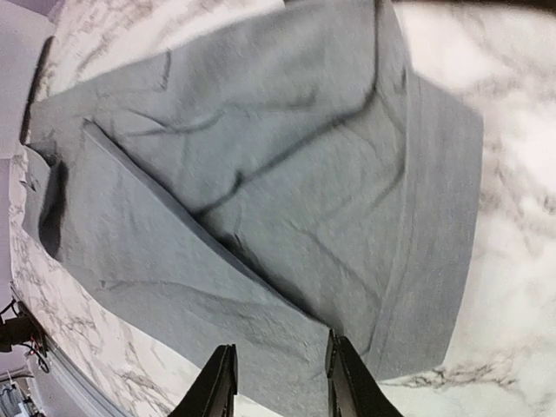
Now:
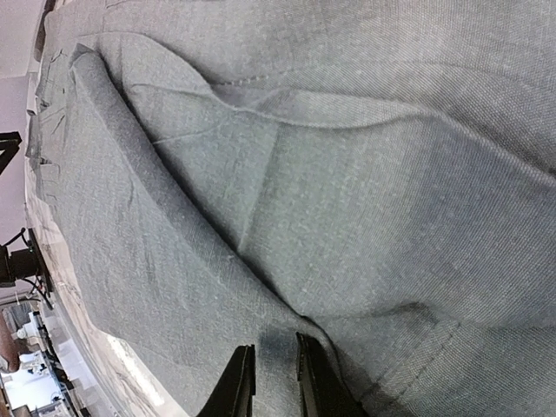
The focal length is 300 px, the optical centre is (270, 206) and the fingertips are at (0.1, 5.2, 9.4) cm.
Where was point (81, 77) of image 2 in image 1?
[90, 134]
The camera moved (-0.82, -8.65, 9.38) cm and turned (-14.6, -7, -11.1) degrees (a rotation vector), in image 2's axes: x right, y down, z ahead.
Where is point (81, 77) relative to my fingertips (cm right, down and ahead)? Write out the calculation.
In image 1: (90, 134)
Lens distortion: large, but it has little effect on this depth
Corrected for the turn = (90, 134) rotated by (14.6, 7, 11.1) degrees = (145, 21)
Disparity in x = 145 - 81 = 64 px
Pixels from centre = 145 - 270 = -125 px
Depth = (focal length * move right - pixels from centre * move ahead) / disparity = (300 * (-0.82) - (-125) * 9.38) / 64 = (-246 - (-1172.5)) / 64 = 926.5 / 64 = 14.5 cm
Right of the camera: about -11.5 cm
Down from the camera: about -7.9 cm
From the fingertips = (right, down, depth) - fingertips = (-11.5, -7.9, 14.5) - (0.1, 5.2, 9.4) = (-11.6, -13.1, 5.1) cm
Between the fingers? no
